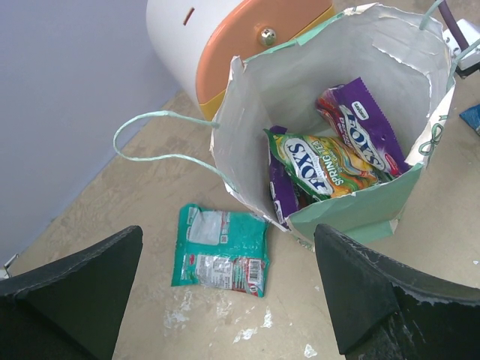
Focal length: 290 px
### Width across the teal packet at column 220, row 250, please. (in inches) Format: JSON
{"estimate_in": 5.9}

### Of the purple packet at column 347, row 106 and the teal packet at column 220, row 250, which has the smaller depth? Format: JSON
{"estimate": "purple packet"}

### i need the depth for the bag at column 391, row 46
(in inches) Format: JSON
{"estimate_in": 11.1}

